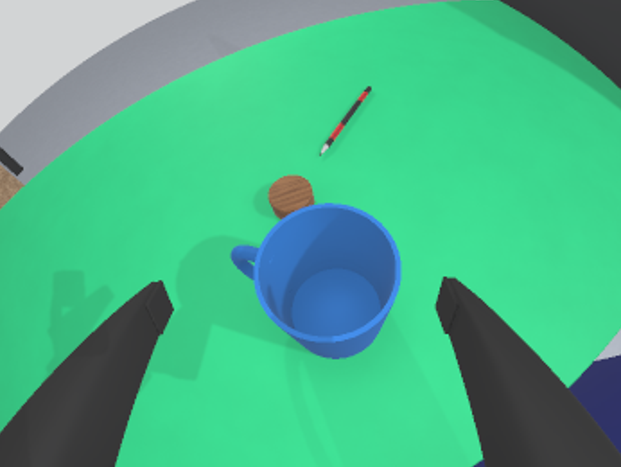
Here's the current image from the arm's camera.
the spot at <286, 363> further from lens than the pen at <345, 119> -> nope
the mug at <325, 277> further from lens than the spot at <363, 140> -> nope
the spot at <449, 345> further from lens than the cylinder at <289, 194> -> nope
